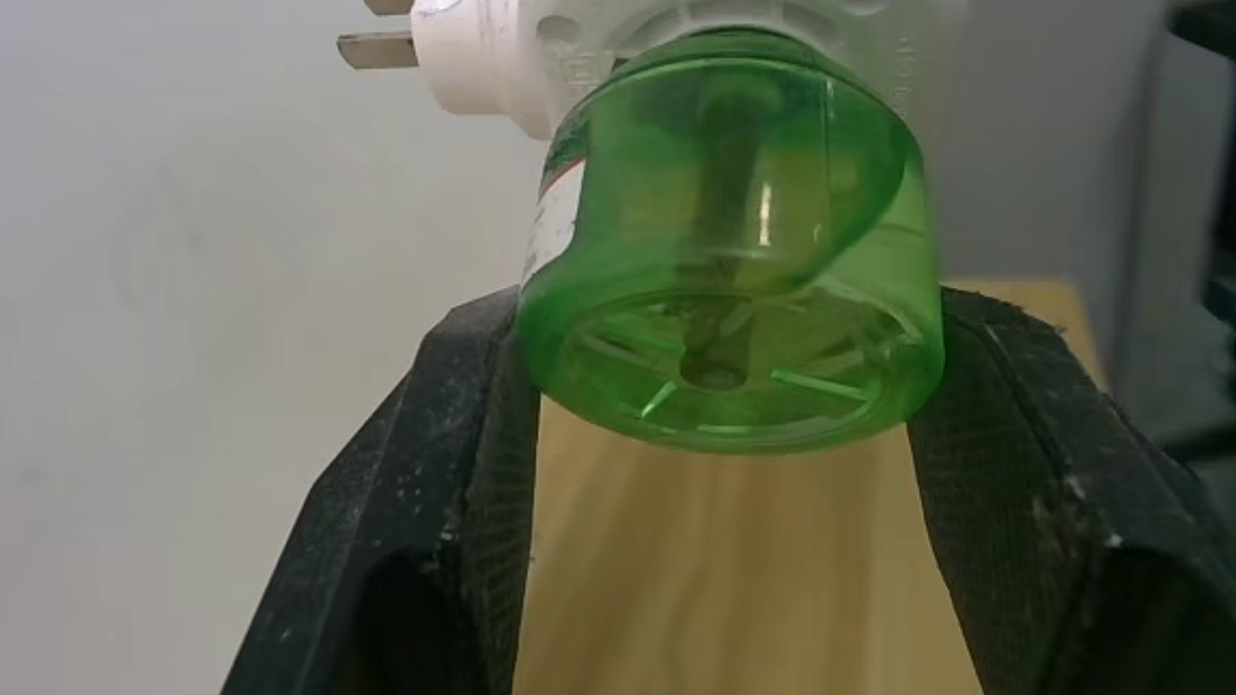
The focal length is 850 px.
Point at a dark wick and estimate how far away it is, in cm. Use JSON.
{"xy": [726, 276], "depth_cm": 6.9}
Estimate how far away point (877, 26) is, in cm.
9.1
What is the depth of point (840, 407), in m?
0.082
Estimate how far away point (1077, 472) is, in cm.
6.1
